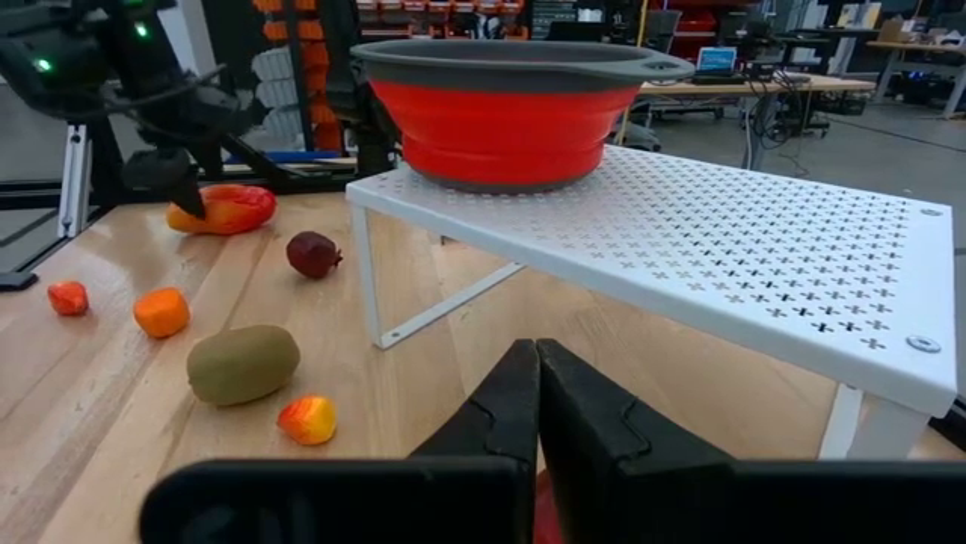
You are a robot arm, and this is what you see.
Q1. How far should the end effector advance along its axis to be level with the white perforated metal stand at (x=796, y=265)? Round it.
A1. 5 in

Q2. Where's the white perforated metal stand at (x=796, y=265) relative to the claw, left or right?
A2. Right

